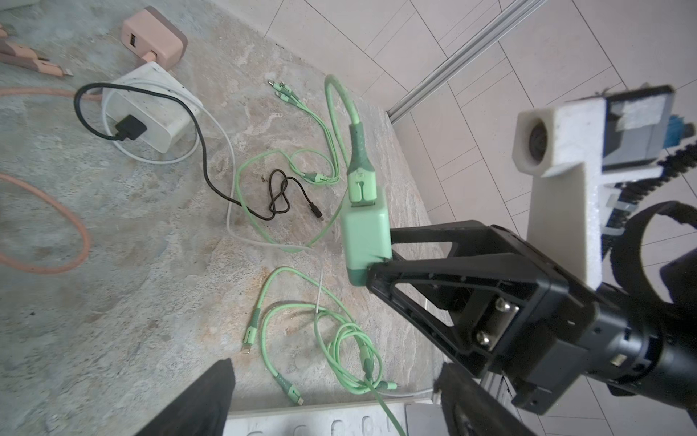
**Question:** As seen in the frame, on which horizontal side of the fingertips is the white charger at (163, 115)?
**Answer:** Left.

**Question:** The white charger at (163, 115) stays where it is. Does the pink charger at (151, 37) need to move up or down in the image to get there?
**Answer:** Down.

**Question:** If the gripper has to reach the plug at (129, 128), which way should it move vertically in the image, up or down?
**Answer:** Up.

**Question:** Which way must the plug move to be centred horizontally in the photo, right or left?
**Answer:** Right.

